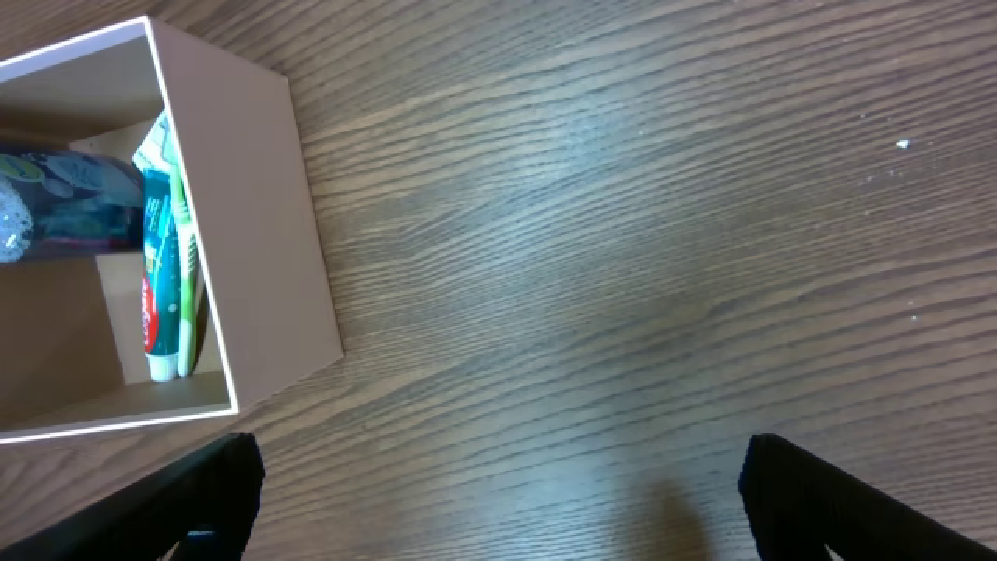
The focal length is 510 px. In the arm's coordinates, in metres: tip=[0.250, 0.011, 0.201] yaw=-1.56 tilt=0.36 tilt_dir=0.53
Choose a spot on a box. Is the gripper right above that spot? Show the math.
Box: pixel (88, 88)
Spot straight below the gripper: (560, 296)
Gap right in the image ≈ -0.261 m
Gap up in the image ≈ 0.118 m
Image right, in the arm's axes = (cos(yaw), sin(yaw)) = (cos(-1.56), sin(-1.56)) = (0.011, -1.000)
Image up, in the arm's axes = (-sin(yaw), cos(yaw)) = (1.000, 0.011)
Move = gap right · image right + gap up · image up = -0.261 · (0.011, -1.000) + 0.118 · (1.000, 0.011) = (0.115, 0.262) m
Target = tip + move = (0.250, 0.011) + (0.115, 0.262) = (0.365, 0.273) m
Distance to move = √(0.115² + 0.262²) = 0.286 m
Lined up (within 0.02 m)? 0.286 ≥ 0.02, so no
